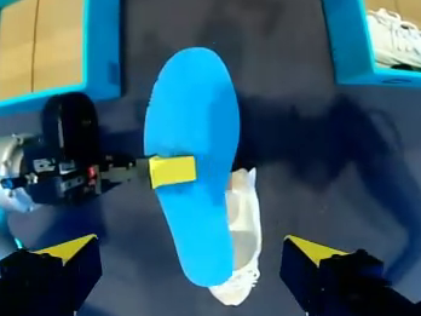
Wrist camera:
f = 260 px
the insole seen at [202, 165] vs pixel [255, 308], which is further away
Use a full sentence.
Seen from the camera, of the insole seen at [202, 165] and pixel [255, 308] the further one is pixel [255, 308].
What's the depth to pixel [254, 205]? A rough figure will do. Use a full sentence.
As far as I can tell, pixel [254, 205] is 380 millimeters from the camera.
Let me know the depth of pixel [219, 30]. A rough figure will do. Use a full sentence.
Relative to the camera, pixel [219, 30] sits at a depth of 426 millimeters.
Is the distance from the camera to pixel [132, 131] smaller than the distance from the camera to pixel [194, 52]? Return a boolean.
False
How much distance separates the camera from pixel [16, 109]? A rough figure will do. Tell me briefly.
Pixel [16, 109] has a depth from the camera of 403 millimeters.
